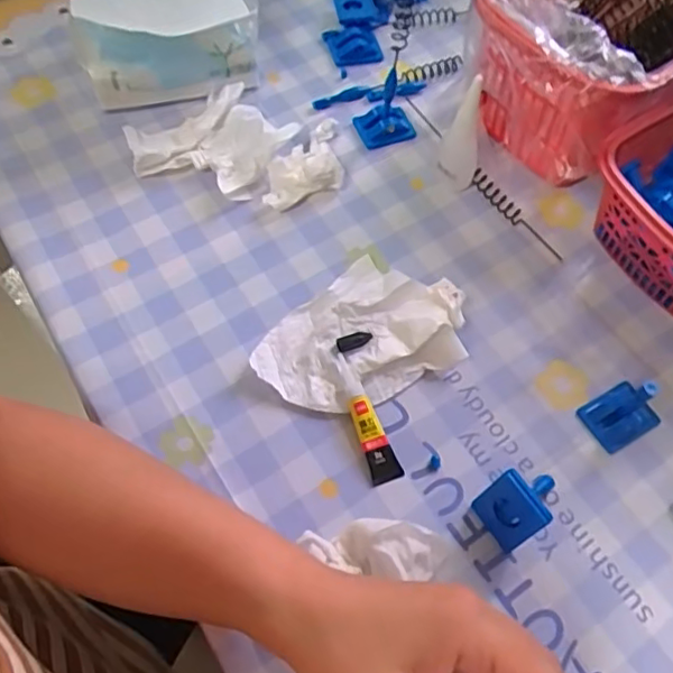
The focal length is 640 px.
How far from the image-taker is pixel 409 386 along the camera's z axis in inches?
16.51

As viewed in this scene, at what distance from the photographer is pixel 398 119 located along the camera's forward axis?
20.21 inches

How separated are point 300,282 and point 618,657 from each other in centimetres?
29.8

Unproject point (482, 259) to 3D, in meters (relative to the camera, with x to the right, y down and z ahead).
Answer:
(0.108, -0.057, 0.473)

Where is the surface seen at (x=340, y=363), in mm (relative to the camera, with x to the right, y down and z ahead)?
(3, 18, 419)

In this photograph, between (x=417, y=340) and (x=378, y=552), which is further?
(x=417, y=340)

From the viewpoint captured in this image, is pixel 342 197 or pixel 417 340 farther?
pixel 342 197

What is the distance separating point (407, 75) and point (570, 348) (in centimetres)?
27.4

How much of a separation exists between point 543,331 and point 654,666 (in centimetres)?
20.9

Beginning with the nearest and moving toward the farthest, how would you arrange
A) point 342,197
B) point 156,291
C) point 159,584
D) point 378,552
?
point 159,584 < point 378,552 < point 156,291 < point 342,197

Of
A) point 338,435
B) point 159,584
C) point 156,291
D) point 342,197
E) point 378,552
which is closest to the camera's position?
point 159,584

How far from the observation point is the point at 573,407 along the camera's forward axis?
42.0 cm

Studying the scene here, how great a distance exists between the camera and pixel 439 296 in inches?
16.94

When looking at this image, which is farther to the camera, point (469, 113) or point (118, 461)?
point (469, 113)

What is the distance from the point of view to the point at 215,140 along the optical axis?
1.653 ft

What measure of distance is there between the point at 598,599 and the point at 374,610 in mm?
164

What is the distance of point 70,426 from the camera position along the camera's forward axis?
342 millimetres

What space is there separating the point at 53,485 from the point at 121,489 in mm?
33

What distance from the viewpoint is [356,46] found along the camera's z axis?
564 mm

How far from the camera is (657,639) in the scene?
1.159 feet

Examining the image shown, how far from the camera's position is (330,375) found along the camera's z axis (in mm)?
418

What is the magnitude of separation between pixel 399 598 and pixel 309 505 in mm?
117

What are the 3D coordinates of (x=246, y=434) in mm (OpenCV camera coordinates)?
(-56, 61, 403)
